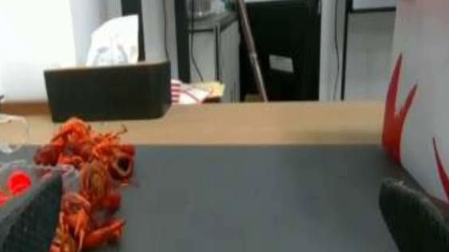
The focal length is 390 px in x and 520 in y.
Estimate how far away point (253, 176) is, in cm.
47.8
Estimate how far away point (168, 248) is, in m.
0.359
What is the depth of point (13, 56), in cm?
88.3
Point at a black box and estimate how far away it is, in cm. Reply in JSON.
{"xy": [120, 91], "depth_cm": 73.7}
